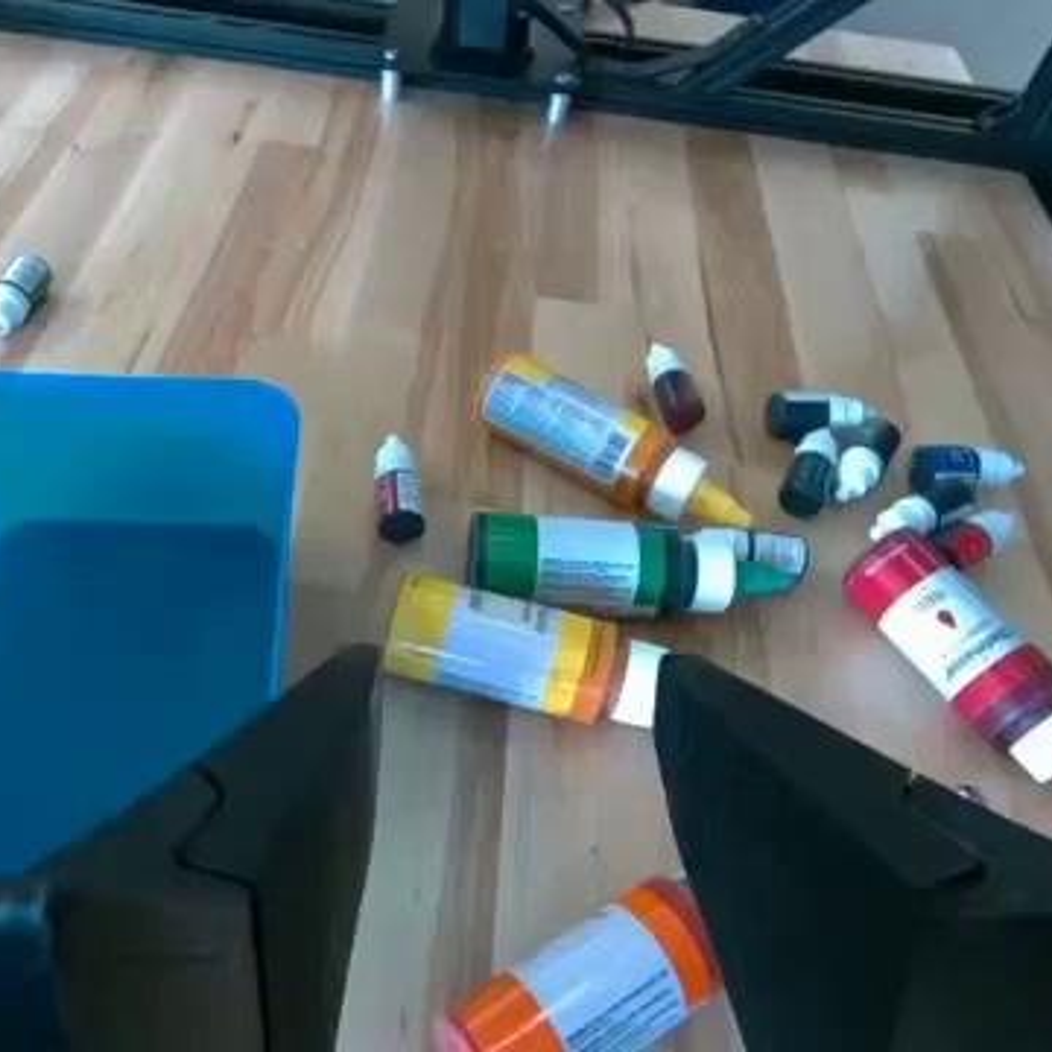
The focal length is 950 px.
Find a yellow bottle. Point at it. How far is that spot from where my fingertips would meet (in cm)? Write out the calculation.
Where the fingertips would meet: pixel (538, 699), depth ≈ 11.0 cm
Yellow bottle: pixel (603, 442), depth ≈ 38.1 cm
Ahead = object depth - fingertip depth = 38.1 - 11.0 = 27.1 cm
Right of the fingertips ≈ 5.1 cm
Down from the fingertips ≈ -5.6 cm
Total distance = √(ahead² + right² + down²) = √(27.1² + 5.1² + (-5.6)²) = 28.1 cm
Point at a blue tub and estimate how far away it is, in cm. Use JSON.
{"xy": [45, 644], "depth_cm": 32.5}
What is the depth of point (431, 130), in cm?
57.5
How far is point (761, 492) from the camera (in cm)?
40.8
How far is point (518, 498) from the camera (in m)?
0.39
